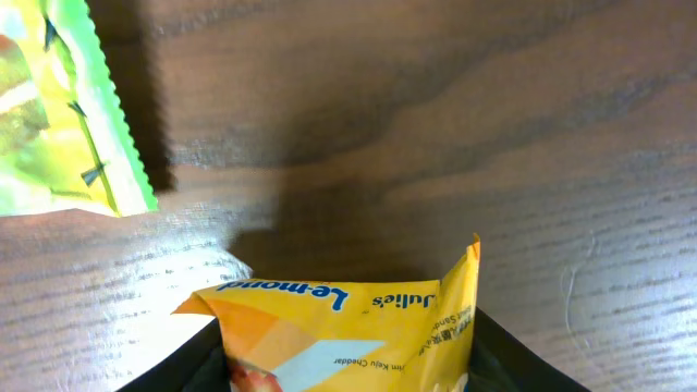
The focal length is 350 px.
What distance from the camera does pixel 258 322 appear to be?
7.3 cm

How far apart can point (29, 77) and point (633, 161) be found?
142mm

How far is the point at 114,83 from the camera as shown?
0.09m

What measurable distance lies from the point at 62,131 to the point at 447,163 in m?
0.09

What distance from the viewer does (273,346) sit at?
0.230ft

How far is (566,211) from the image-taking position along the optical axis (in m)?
0.10

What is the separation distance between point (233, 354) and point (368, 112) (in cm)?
6.3

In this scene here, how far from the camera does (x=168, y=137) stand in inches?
3.46

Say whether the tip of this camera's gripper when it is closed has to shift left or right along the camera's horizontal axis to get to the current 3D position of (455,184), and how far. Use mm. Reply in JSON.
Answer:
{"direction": "right", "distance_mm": 29}

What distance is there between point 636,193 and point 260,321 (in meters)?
0.10

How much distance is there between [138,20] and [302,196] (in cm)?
5.7

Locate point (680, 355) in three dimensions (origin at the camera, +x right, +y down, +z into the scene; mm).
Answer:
(100, 48, 105)

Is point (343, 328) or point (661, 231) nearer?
point (343, 328)

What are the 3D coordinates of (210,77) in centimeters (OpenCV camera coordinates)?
(-3.3, -2.8, 8.6)

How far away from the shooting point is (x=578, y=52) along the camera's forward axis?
3.48 inches

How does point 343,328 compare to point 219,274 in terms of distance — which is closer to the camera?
point 343,328

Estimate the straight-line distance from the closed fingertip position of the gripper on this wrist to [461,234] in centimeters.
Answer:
4.0

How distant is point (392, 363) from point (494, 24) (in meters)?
0.08

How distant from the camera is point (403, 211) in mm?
94

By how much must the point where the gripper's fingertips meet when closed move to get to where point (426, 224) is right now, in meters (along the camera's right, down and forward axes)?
(0.022, -0.027, 0.000)

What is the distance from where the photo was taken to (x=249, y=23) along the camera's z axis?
8.4 centimetres

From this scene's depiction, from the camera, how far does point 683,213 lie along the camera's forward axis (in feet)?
0.32

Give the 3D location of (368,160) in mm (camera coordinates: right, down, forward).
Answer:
(6, -9, 91)
